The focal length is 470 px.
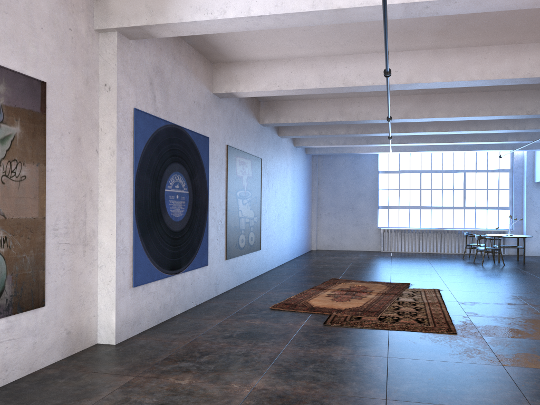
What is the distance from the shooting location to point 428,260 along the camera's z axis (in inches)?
563

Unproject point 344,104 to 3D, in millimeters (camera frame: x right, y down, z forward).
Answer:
(1197, -2378, 10229)

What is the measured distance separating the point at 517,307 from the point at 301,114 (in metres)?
5.85

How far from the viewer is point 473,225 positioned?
16.7 m

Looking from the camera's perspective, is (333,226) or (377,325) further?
(333,226)

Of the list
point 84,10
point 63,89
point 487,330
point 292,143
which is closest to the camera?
point 63,89

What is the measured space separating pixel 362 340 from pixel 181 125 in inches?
153

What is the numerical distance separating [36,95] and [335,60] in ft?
15.0

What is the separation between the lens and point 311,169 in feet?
57.5

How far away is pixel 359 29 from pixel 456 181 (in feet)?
38.5

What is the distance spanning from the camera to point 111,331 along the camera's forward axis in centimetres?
519

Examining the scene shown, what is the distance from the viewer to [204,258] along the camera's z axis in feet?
24.8

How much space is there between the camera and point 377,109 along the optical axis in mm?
10078

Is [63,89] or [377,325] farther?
[377,325]

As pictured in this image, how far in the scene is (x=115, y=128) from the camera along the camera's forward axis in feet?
17.0

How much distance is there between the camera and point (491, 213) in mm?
16601

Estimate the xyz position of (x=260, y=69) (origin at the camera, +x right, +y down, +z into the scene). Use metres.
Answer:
(-0.49, -2.36, 7.70)

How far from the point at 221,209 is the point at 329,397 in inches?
199

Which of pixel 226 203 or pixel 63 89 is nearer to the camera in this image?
pixel 63 89

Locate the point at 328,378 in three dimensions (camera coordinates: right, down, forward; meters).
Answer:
(0.34, 1.49, 4.18)

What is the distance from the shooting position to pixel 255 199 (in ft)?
33.9

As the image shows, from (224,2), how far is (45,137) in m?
2.22

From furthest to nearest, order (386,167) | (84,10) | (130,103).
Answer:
(386,167) → (130,103) → (84,10)
